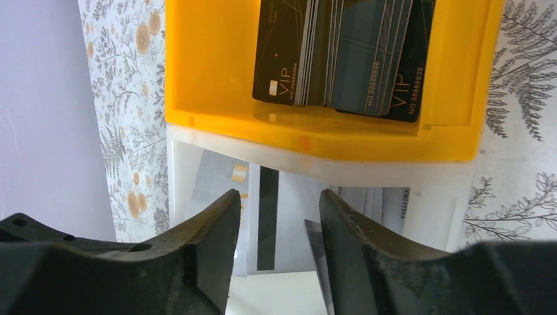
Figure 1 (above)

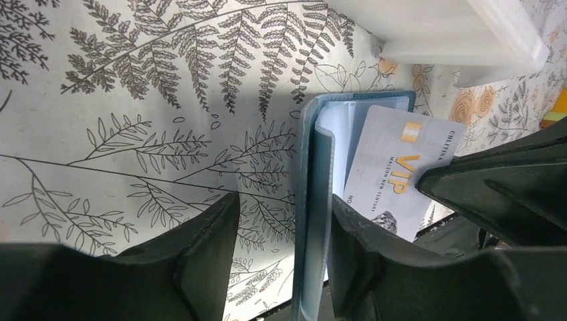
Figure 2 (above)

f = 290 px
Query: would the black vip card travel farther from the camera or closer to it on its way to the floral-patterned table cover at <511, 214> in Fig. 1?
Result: Closer.
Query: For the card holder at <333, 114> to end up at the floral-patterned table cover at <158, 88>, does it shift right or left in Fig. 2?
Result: Left.
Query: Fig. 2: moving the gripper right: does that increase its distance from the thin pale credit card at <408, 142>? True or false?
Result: False.
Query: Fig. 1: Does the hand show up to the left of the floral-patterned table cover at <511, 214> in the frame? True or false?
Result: True.
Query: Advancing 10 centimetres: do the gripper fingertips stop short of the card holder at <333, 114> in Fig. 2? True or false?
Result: False.
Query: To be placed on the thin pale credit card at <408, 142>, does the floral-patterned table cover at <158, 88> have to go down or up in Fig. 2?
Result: Down.
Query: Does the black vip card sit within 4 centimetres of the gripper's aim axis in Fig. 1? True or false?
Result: True.
